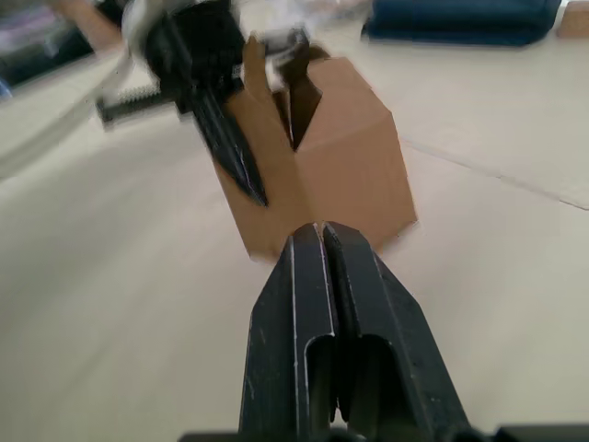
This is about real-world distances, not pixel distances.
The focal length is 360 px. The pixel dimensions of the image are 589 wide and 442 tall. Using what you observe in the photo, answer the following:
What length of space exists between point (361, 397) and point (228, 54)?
0.17 metres

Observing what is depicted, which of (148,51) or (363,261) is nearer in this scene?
(363,261)

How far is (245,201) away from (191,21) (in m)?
0.10

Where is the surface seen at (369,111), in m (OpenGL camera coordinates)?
(0.039, 0.053, -0.180)

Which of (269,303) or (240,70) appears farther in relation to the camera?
(240,70)

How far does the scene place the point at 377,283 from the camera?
6.8cm

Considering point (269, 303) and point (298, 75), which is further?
point (298, 75)

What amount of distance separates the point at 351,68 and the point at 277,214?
8.6 cm

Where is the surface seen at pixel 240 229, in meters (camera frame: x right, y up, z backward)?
(-0.032, -0.007, -0.224)

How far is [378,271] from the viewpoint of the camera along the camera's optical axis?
71mm

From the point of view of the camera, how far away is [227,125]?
18.5 cm

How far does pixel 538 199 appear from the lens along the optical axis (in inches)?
10.03

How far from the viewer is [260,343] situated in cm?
6.0

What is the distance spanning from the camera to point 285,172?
168 mm

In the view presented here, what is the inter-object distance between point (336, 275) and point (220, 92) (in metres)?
0.15

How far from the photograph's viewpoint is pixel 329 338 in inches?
2.30

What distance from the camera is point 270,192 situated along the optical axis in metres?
0.18

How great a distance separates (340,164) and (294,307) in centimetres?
11.9

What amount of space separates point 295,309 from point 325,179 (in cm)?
11.3

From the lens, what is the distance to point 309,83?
0.18 metres

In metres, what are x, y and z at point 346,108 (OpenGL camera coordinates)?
(0.027, 0.054, -0.176)
